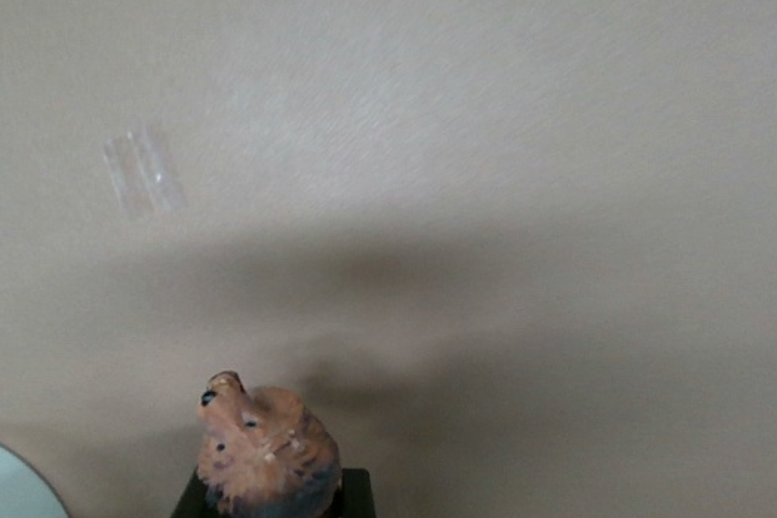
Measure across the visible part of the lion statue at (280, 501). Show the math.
True span ≈ 3.0 cm
Opposite edges: (214, 505), (334, 499)
Span in pixels = √((334 - 214)² + (505 - 499)²) = 120 px
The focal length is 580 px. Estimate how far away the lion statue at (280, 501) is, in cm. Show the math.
Depth = focal length · true span / span in pixels = 580 · 3.0 / 120 = 14.5 cm
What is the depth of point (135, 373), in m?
0.211
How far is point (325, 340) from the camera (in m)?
0.203
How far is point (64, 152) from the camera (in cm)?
19.9
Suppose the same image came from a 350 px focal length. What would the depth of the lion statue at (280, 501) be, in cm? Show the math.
Depth = focal length · true span / span in pixels = 350 · 3.0 / 120 = 8.8 cm
